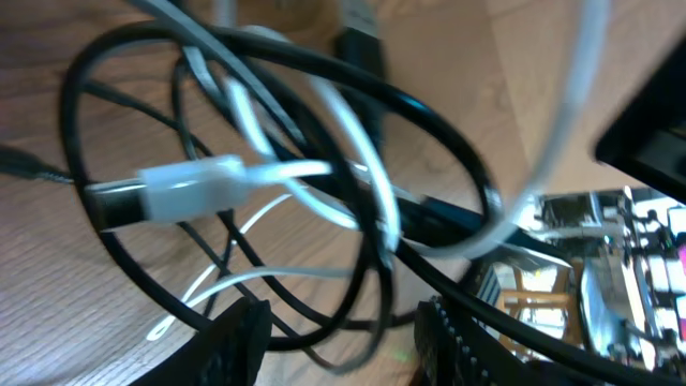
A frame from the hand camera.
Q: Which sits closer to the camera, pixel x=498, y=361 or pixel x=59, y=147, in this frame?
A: Pixel x=498, y=361
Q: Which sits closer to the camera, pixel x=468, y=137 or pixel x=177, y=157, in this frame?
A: Pixel x=177, y=157
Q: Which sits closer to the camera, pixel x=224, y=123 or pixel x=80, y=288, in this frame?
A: Pixel x=80, y=288
